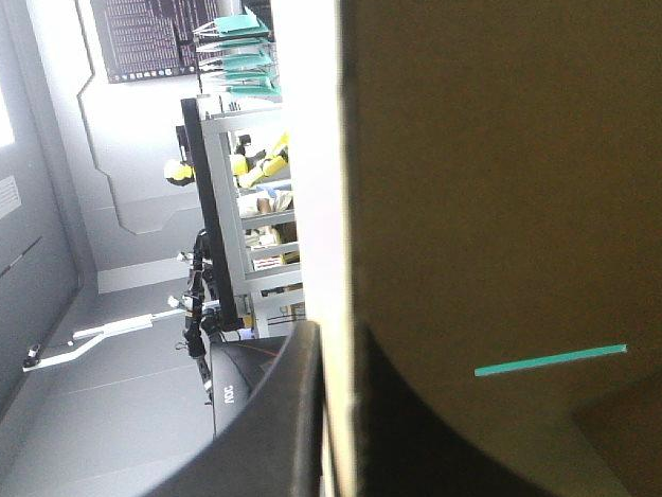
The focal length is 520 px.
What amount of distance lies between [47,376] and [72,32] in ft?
8.18

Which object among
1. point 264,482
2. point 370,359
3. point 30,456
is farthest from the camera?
point 30,456

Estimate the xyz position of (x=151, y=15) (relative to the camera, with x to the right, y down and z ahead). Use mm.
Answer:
(-1312, -1713, 3776)

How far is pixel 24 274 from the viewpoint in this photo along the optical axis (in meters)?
3.85

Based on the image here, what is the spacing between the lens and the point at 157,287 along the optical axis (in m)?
4.51

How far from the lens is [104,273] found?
4.39m

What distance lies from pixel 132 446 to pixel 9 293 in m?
1.41

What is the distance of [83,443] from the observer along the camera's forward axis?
3.37m

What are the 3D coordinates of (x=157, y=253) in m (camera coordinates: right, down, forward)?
(-1.467, 0.043, 4.436)

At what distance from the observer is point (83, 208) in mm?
4178

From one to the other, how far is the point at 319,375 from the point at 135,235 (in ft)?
14.91

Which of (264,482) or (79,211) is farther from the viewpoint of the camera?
(79,211)

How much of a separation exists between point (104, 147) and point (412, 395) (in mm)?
4396

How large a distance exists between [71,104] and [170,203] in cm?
102.5

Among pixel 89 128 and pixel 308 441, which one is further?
pixel 89 128

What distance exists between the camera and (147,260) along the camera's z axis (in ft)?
14.53

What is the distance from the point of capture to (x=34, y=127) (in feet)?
12.87

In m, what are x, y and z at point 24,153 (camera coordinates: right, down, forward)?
(-2.248, -0.704, 3.838)

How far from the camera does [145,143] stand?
13.386 feet

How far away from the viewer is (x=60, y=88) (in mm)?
3841

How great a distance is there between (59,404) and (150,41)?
264.9cm

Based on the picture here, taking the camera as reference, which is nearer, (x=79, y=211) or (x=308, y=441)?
(x=308, y=441)

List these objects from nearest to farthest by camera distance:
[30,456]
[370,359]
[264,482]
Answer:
[264,482] < [370,359] < [30,456]
